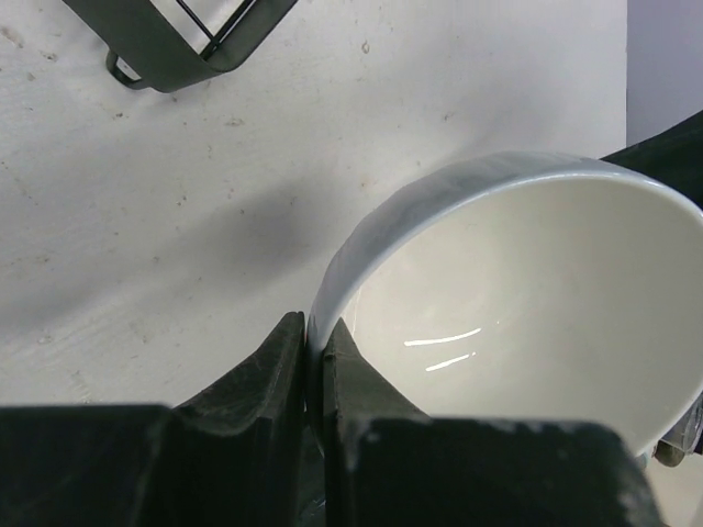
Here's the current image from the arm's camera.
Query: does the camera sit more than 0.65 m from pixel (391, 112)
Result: no
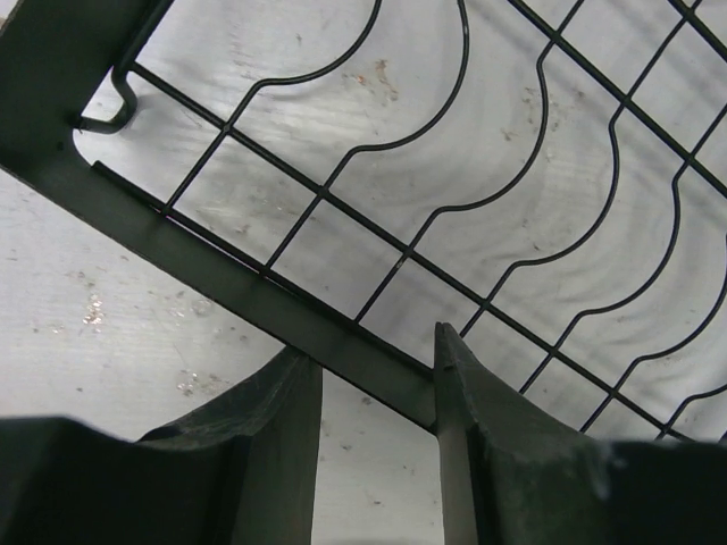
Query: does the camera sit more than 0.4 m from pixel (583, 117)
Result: no
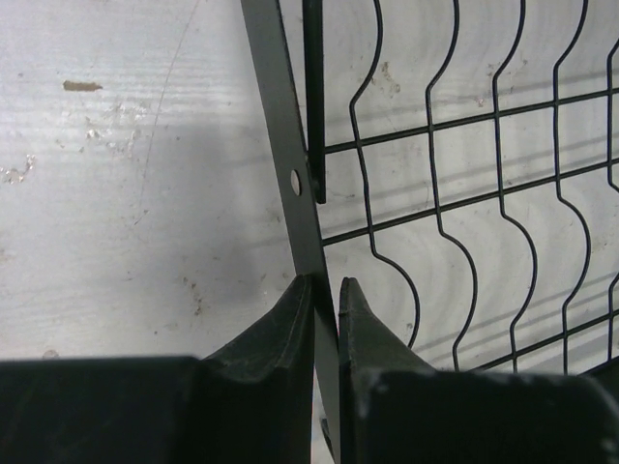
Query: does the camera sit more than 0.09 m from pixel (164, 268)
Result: yes
